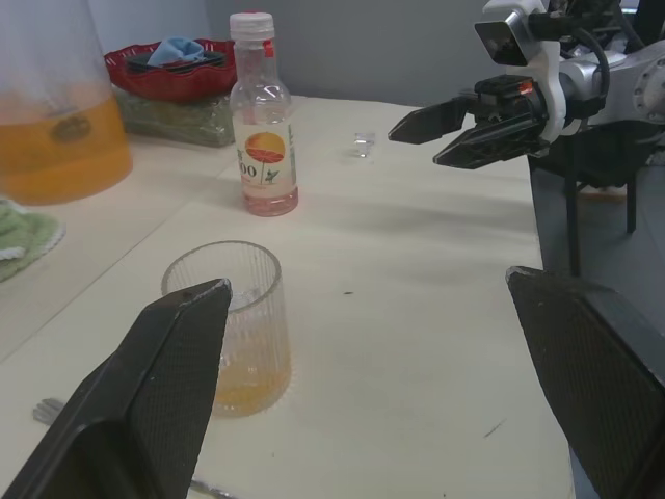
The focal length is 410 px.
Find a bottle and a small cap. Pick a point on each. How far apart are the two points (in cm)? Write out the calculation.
Bottle: at (260, 98), depth ~ 38.7 cm
Small cap: at (255, 26), depth ~ 35.4 cm
Gap across the image ~ 5.1 cm
Depth gap = 38.7 - 35.4 = 3.3 cm
Distance = sqrt(gap across the image**2 + depth gap**2) = sqrt(5.1**2 + 3.3**2) = 6.1 cm
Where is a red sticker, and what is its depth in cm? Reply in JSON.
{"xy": [268, 47], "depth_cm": 37.0}
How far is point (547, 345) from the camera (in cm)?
8.3
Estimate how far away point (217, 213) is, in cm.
45.6
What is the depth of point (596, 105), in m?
0.328
